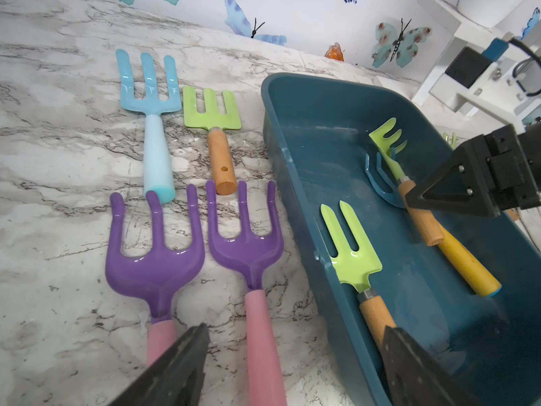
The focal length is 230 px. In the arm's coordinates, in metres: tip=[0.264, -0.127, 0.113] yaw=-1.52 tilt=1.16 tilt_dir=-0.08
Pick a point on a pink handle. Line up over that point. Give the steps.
Pink handle: at (264, 351)
Where the gripper would land: (259, 360)
Offset right in the picture ~ 0.003 m
Offset up in the picture ~ 0.005 m
Picture right, in the arm's axes = (cos(yaw), sin(yaw)) = (cos(-1.52), sin(-1.52)) = (0.051, -0.999)
Picture up, in the arm's axes = (-sin(yaw), cos(yaw)) = (0.999, 0.051)
Move = offset right * picture right + offset up * picture up = 0.003 * (0.051, -0.999) + 0.005 * (0.999, 0.051) = (0.005, -0.003) m
Goal = tip + move = (0.264, -0.127) + (0.005, -0.003) = (0.269, -0.130) m
Length of the move = sqrt(0.005**2 + (-0.003)**2) = 0.006 m
Lined up to begin with (within 0.02 m)? 0.006 < 0.02, so yes
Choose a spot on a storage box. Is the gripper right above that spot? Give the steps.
Storage box: at (317, 140)
Where the gripper would land: (259, 360)
Offset right in the picture ~ 0.061 m
Offset up in the picture ~ 0.258 m
Picture right, in the arm's axes = (cos(yaw), sin(yaw)) = (cos(-1.52), sin(-1.52)) = (0.051, -0.999)
Picture up, in the arm's axes = (-sin(yaw), cos(yaw)) = (0.999, 0.051)
Move = offset right * picture right + offset up * picture up = 0.061 * (0.051, -0.999) + 0.258 * (0.999, 0.051) = (0.261, -0.048) m
Goal = tip + move = (0.264, -0.127) + (0.261, -0.048) = (0.525, -0.175) m
Length of the move = sqrt(0.261**2 + (-0.048)**2) = 0.265 m
Lined up (within 0.02 m)? 0.265 >= 0.02, so no
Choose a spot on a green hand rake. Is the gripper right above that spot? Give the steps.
Green hand rake: at (386, 135)
Where the gripper would land: (259, 360)
Offset right in the picture ~ 0.168 m
Offset up in the picture ~ 0.281 m
Picture right, in the arm's axes = (cos(yaw), sin(yaw)) = (cos(-1.52), sin(-1.52)) = (0.051, -0.999)
Picture up, in the arm's axes = (-sin(yaw), cos(yaw)) = (0.999, 0.051)
Move = offset right * picture right + offset up * picture up = 0.168 * (0.051, -0.999) + 0.281 * (0.999, 0.051) = (0.289, -0.154) m
Goal = tip + move = (0.264, -0.127) + (0.289, -0.154) = (0.553, -0.281) m
Length of the move = sqrt(0.289**2 + (-0.154)**2) = 0.327 m
Lined up (within 0.02 m)? 0.327 >= 0.02, so no
